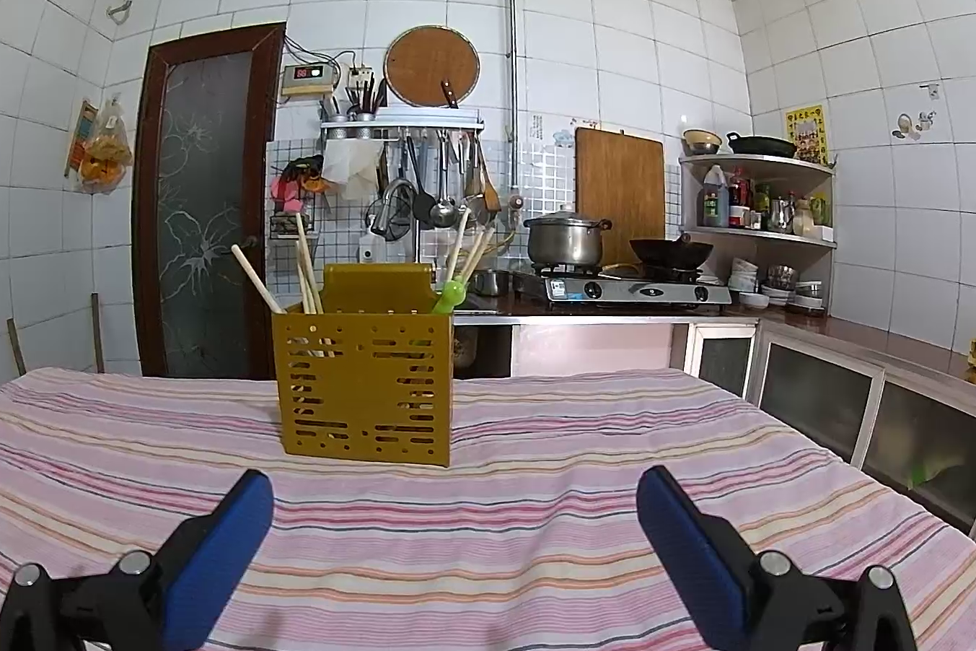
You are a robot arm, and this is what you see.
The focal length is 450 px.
Q1. Which lies at a shorter distance from the camera: the pot located at (565, 238) or the pink striped cloth?
(A) the pot
(B) the pink striped cloth
A1. B

Q2. From this photo, how wide is the pot located at (565, 238)?
(A) 9.6 cm
(B) 23.0 cm
(C) 35.5 cm
(D) 14.9 cm
A2. B

